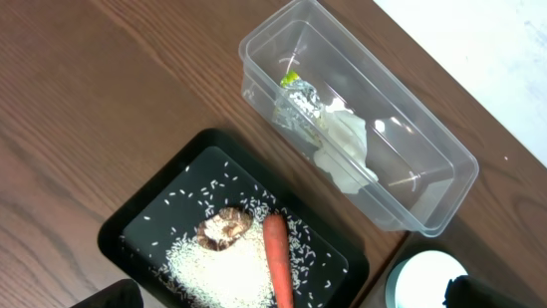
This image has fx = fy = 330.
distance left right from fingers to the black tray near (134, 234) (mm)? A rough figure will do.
left by 184 mm
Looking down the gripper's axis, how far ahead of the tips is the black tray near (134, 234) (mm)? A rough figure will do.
234 mm
